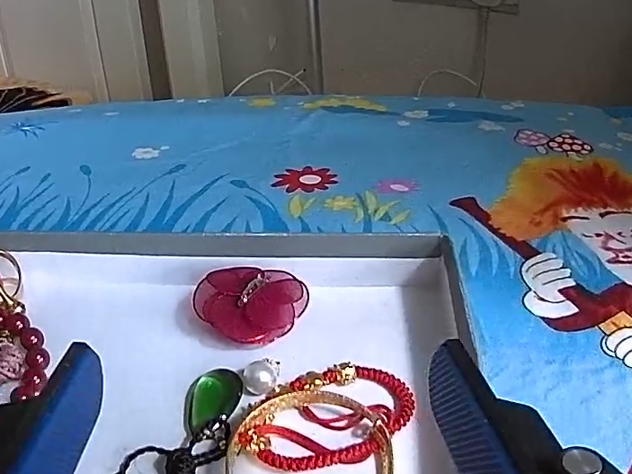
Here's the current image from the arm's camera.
Is the red flower more than 10 cm in width? Return a boolean.

False

